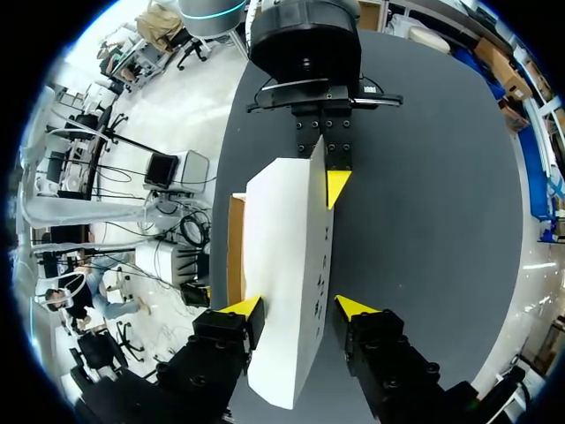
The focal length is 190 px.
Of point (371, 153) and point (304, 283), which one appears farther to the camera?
point (371, 153)

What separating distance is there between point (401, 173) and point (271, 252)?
251 mm

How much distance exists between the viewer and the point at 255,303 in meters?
0.100

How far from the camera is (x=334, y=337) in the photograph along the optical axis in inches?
10.49

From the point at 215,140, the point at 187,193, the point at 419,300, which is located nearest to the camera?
the point at 419,300

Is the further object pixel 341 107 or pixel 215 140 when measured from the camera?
pixel 215 140

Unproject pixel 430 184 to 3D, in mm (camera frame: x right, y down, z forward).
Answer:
(221, -69, 241)

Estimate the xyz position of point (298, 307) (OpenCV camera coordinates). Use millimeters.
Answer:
(2, 49, 103)

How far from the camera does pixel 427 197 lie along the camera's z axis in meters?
0.243

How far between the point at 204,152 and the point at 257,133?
1.126 meters

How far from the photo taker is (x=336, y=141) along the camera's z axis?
0.135m

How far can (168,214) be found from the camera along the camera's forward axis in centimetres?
94.5

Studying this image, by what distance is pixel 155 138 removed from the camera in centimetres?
133.9

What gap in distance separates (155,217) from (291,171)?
1109 mm

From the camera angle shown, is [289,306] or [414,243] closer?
[289,306]

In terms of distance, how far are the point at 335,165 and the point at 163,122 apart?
6.877 feet

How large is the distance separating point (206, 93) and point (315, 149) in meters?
1.805

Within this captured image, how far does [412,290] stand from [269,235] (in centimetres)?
26.7

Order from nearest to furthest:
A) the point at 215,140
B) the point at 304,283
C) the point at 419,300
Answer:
the point at 304,283 < the point at 419,300 < the point at 215,140

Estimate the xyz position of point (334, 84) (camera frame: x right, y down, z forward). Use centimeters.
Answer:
(3.0, -10.9, 11.1)

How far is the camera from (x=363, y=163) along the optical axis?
26.2 cm

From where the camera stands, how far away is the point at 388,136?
25.4 centimetres

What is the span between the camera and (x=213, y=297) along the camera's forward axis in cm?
30.6
